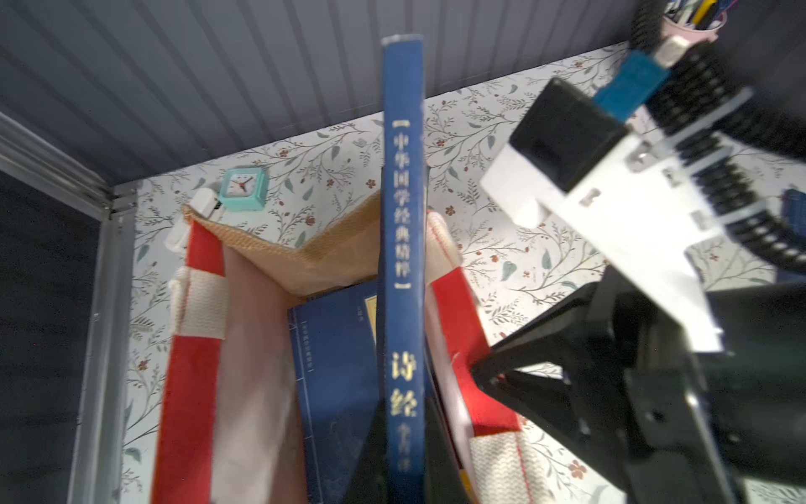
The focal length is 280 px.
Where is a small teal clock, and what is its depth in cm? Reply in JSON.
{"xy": [244, 186], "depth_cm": 45.7}
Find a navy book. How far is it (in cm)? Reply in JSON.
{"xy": [331, 324], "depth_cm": 28.5}
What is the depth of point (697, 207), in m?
0.086
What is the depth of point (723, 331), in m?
0.088
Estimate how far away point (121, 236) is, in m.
0.470
